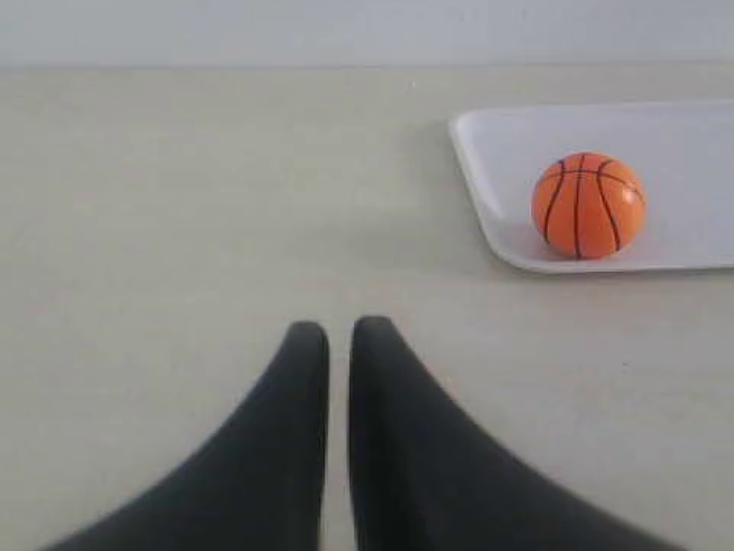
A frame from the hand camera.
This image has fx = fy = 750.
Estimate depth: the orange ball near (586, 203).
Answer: Roughly 40.2 centimeters from the viewpoint.
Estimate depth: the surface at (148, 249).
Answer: Roughly 44.8 centimeters from the viewpoint.
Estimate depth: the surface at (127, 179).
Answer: Roughly 51.3 centimeters from the viewpoint.
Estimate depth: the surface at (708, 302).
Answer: Roughly 41.4 centimeters from the viewpoint.
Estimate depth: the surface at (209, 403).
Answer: Roughly 35.4 centimeters from the viewpoint.
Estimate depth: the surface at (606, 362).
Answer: Roughly 37.8 centimeters from the viewpoint.
